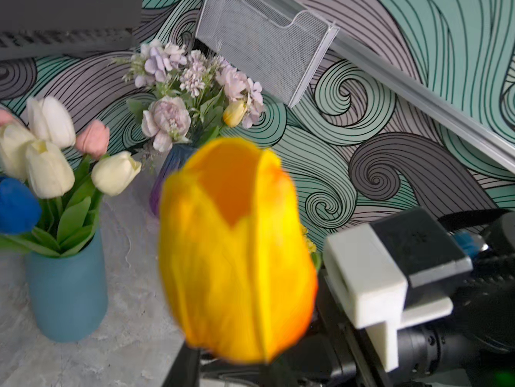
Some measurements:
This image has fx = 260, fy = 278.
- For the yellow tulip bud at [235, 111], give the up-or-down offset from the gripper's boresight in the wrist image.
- Up: 0.9 centimeters
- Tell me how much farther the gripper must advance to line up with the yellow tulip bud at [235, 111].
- 37.7 centimeters
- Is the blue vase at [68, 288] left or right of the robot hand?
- Left
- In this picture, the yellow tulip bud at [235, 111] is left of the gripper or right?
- Right
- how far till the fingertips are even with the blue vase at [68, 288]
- 15.6 centimeters
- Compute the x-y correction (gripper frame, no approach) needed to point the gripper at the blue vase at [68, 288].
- Left: 18.3 centimeters, then down: 13.5 centimeters
